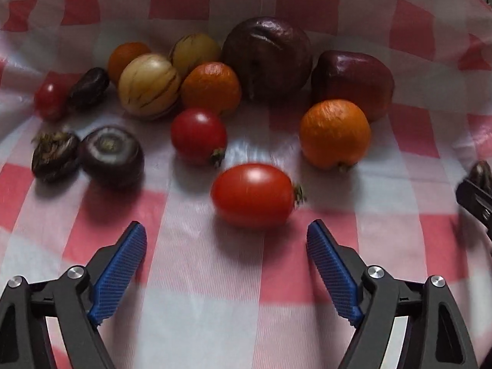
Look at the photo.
(1) How wide should I open the fingers to get around the red tomato at pixel (198, 131)? Answer in cm. Return JSON.
Solution: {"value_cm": 3.3}
(2) Which one is less deep in the scene, the red-and-white checked cloth or the dark purple round fruit at pixel (110, 154)? Return JSON.
Solution: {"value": "red-and-white checked cloth"}
(3) Give the depth of the red tomato at pixel (198, 131) relative to the camera. Answer in cm. Return JSON.
Solution: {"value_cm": 12.9}
